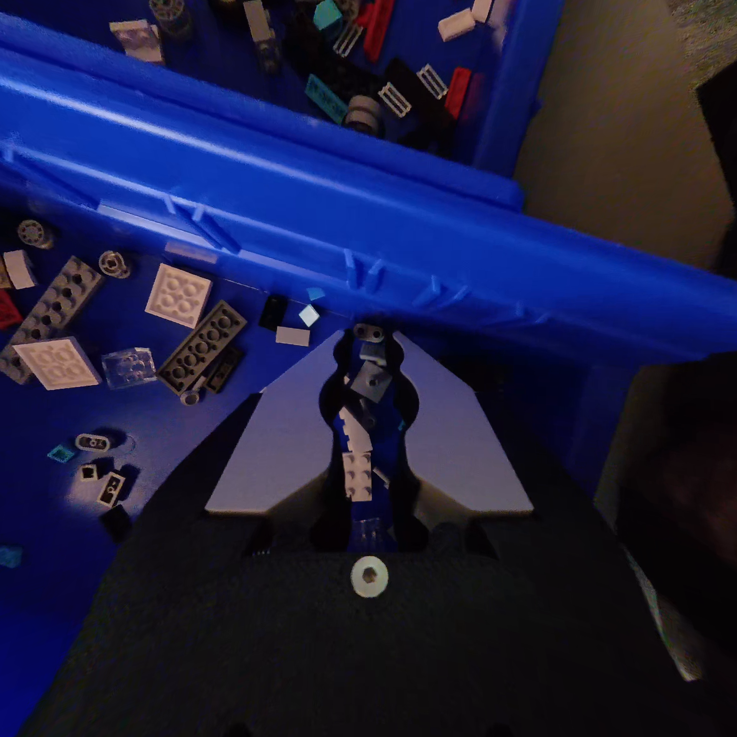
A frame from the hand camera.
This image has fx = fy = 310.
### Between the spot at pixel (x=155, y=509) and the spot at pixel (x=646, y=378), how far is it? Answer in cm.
21.6 cm

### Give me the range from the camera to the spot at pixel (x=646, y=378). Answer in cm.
16.3 cm

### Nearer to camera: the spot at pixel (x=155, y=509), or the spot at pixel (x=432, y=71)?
the spot at pixel (x=155, y=509)

